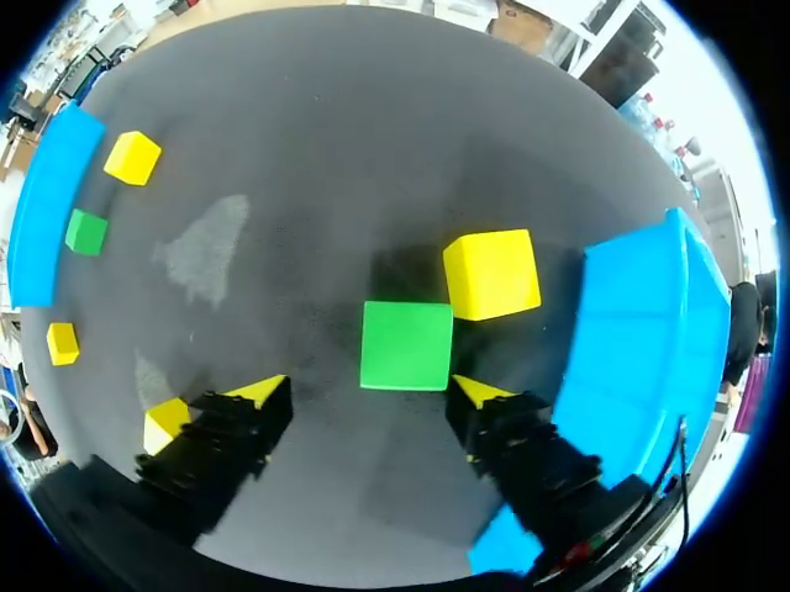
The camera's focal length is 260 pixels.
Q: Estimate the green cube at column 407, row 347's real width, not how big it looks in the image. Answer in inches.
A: Approx. 1.1 in
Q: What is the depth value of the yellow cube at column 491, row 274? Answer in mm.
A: Approx. 82 mm
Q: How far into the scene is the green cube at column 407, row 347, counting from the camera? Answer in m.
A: Approx. 0.080 m
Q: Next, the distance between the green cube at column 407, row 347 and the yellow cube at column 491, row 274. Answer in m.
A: Approx. 0.037 m
